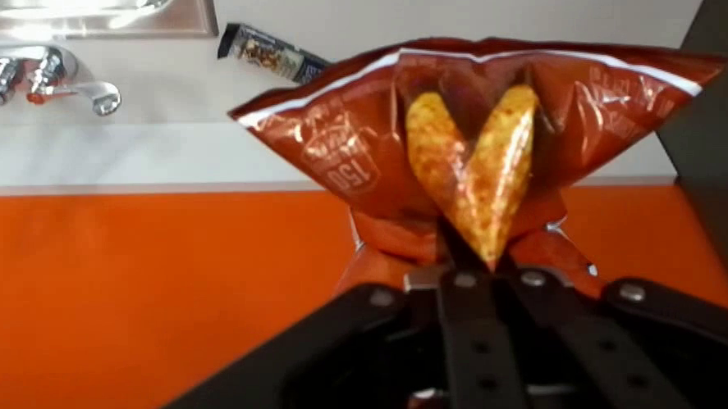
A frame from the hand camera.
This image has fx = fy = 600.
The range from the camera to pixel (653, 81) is 14.2 centimeters.
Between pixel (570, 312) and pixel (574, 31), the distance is 64.3 centimeters.
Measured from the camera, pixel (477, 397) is 8.7 centimeters away.
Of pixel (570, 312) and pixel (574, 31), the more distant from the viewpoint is pixel (574, 31).
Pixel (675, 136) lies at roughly 74.9 centimeters from the camera.
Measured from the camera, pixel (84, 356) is 57.3 centimeters away.
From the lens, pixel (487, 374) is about 9.2 centimeters away.
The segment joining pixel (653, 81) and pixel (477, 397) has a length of 9.4 centimeters.
